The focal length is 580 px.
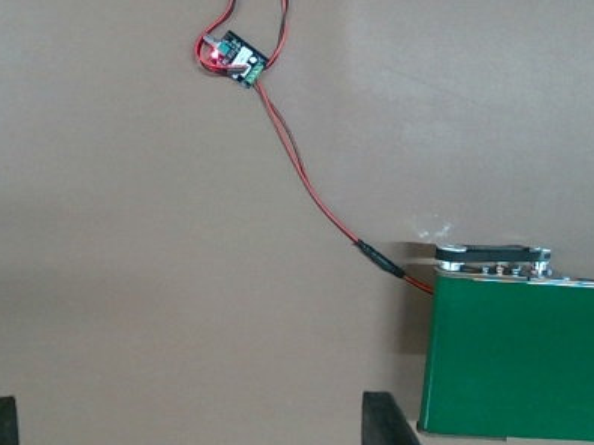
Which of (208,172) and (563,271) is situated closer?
(208,172)

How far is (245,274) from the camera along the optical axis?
0.597 meters

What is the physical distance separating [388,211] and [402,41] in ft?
0.557

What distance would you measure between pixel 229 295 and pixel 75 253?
16.1 centimetres

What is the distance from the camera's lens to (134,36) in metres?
0.545

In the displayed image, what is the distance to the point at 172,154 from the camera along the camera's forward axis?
0.568 meters

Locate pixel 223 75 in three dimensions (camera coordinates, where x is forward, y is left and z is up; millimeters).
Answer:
(562, 73, 145)

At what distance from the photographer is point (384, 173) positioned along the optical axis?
600mm

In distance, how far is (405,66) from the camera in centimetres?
58.5

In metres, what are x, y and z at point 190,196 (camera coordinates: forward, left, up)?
(0.577, 0.108, 0.027)

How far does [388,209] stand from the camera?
60.6 cm

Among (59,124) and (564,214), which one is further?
(564,214)

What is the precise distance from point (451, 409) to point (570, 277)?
0.193 metres

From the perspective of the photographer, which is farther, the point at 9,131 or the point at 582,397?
the point at 582,397

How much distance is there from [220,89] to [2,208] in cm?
24.9

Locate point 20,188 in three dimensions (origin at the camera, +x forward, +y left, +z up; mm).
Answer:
(552, 276, 33)

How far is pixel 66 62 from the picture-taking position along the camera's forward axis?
21.25 inches

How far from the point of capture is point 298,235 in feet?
1.961

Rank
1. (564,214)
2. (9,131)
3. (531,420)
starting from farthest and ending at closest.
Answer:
(564,214) → (531,420) → (9,131)

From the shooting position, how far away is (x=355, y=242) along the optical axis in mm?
605

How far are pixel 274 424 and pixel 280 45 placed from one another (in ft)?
1.281

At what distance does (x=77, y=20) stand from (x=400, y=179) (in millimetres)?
357

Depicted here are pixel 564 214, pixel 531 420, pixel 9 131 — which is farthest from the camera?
pixel 564 214
